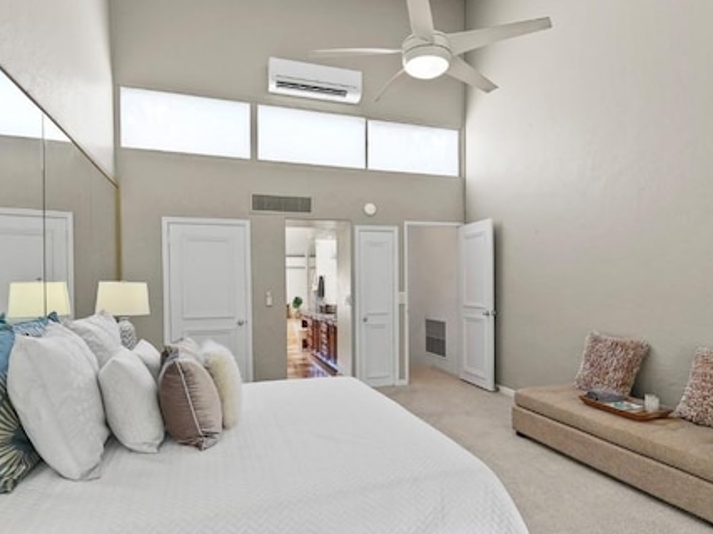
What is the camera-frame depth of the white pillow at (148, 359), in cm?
232.2
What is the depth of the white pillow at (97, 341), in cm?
228.2
